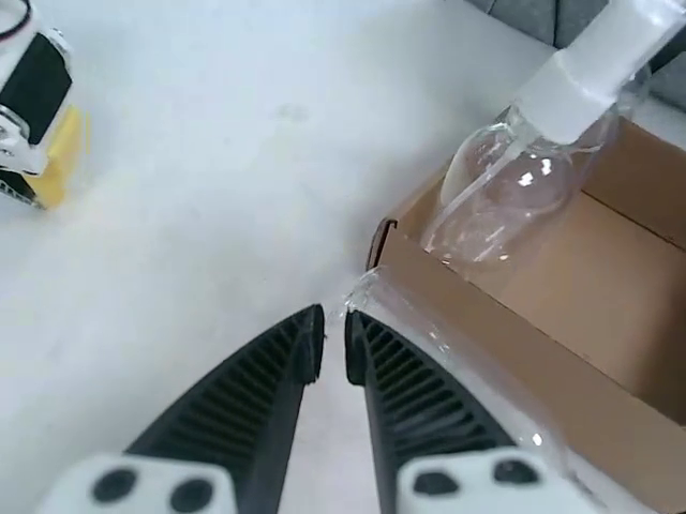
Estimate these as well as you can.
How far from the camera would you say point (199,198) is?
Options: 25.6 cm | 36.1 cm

25.6 cm

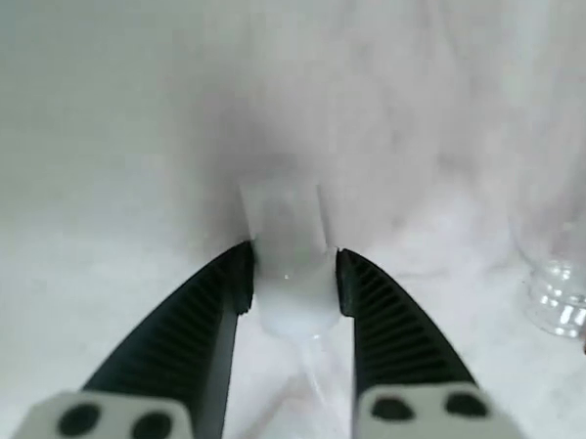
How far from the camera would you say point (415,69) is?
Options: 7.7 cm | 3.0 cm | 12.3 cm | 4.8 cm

12.3 cm

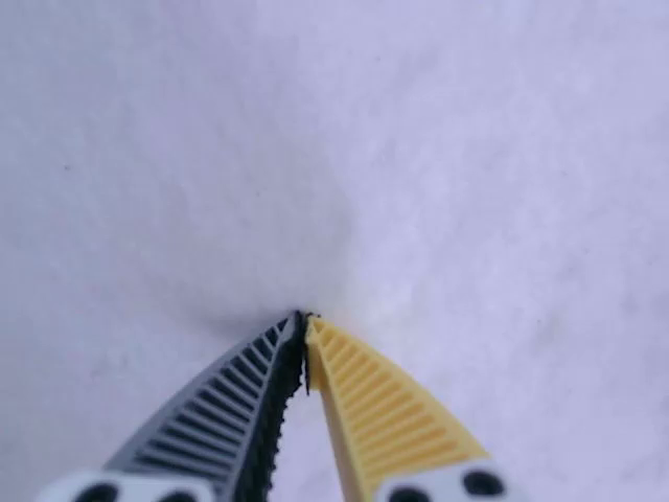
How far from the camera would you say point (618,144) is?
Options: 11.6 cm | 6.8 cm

11.6 cm

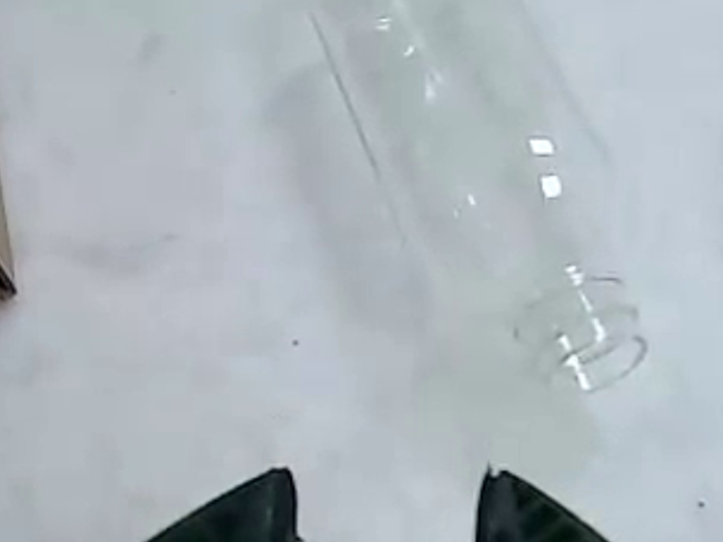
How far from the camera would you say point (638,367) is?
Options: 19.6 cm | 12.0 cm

19.6 cm

